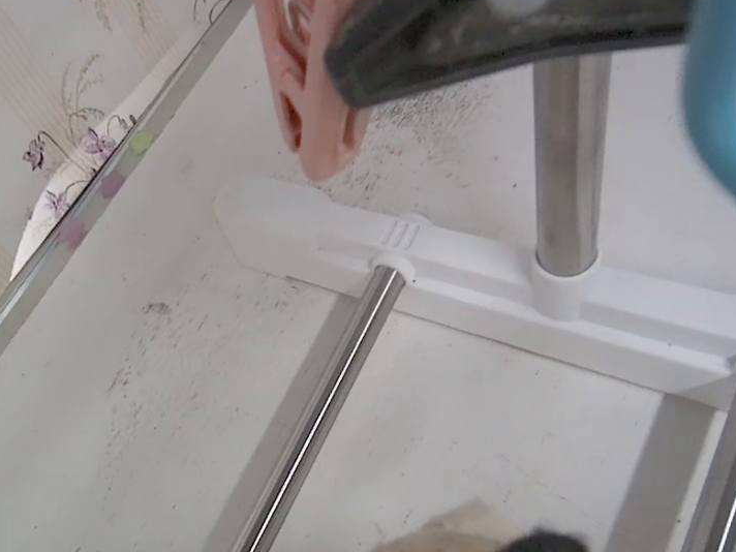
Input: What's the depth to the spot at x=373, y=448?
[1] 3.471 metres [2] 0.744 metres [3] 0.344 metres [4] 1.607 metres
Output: 3
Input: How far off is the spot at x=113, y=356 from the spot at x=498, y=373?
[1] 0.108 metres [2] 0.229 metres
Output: 2
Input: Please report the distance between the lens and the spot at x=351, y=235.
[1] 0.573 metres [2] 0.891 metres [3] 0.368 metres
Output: 3
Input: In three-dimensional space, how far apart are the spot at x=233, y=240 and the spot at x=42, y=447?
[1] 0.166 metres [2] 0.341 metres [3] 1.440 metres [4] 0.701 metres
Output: 1
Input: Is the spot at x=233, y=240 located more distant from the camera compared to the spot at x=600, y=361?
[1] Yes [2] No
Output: 1
